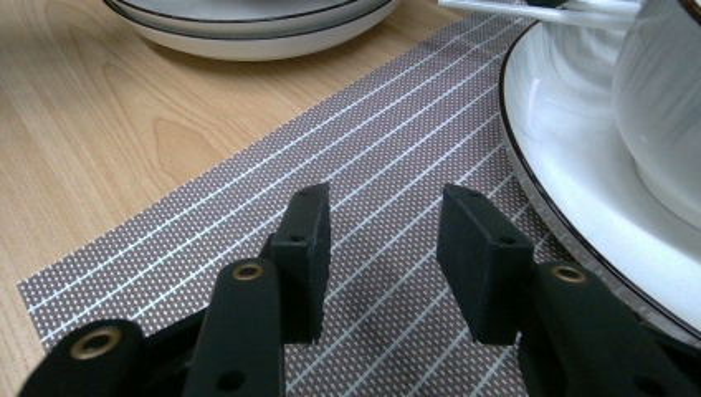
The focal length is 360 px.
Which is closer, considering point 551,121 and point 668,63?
point 668,63

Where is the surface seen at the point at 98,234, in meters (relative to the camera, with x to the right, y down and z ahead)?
(-0.096, 0.014, 0.136)

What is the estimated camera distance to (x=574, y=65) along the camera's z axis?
171 mm

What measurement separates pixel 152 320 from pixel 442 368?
9.4cm

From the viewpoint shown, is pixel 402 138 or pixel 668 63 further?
pixel 402 138

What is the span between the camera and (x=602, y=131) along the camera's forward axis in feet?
0.502

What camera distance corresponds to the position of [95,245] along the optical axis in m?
0.133

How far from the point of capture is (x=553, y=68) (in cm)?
16.6

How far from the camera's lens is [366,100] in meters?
0.176

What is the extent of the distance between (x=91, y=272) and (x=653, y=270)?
0.191 meters

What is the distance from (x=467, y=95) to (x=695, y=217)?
0.100m

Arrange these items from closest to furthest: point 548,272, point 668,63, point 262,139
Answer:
point 548,272, point 668,63, point 262,139

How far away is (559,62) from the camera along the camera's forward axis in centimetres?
16.9

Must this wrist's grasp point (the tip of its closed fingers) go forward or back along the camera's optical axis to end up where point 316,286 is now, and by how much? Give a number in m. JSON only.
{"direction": "back", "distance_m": 0.037}

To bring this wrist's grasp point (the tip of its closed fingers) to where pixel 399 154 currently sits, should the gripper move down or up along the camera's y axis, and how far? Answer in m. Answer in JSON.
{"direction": "up", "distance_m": 0.025}

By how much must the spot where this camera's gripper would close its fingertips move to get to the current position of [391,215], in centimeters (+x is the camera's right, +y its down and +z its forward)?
(0.7, 0.0, 2.7)

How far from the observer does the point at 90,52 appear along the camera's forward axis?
0.656 ft

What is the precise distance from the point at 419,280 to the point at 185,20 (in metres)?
0.139

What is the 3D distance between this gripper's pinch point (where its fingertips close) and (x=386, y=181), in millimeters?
39

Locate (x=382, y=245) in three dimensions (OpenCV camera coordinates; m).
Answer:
(0.012, 0.018, 0.132)

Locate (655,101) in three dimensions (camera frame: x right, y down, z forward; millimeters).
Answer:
(84, -26, 98)

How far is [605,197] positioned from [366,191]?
0.295ft

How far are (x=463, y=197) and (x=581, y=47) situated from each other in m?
0.139

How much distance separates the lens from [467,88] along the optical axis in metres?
0.182

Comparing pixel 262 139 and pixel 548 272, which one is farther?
pixel 262 139

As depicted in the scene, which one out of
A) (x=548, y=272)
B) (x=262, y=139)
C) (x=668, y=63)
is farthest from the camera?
(x=262, y=139)

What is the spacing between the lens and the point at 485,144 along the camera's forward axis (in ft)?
0.525
